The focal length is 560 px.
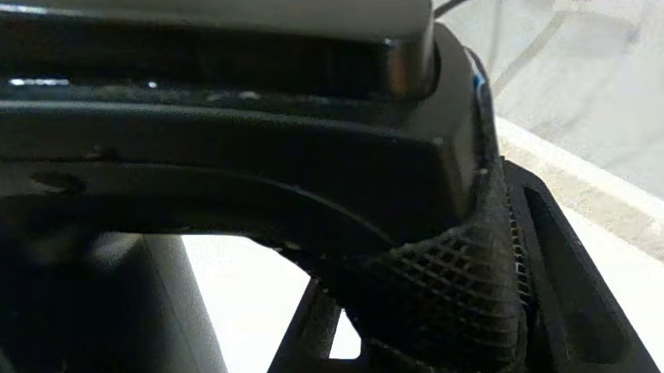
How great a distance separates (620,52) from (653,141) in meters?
0.081

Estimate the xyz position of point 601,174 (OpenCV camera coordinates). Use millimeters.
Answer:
(251, -11, 489)

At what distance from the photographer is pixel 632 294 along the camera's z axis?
0.421 metres

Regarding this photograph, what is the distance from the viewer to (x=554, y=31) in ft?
1.595

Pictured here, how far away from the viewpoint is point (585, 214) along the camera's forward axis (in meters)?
0.501

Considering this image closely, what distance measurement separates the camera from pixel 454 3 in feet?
1.839

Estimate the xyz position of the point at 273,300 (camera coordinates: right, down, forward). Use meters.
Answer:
(-0.042, 0.084, 0.411)

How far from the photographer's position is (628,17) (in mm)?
429

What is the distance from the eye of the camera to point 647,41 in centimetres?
42.2

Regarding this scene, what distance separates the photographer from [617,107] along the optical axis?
462 millimetres

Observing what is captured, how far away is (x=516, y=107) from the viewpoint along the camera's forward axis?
553 millimetres

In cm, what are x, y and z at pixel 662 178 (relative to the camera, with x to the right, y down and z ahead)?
(28.7, -0.7, 44.9)

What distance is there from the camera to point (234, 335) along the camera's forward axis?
0.389 meters

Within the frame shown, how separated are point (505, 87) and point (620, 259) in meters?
0.207
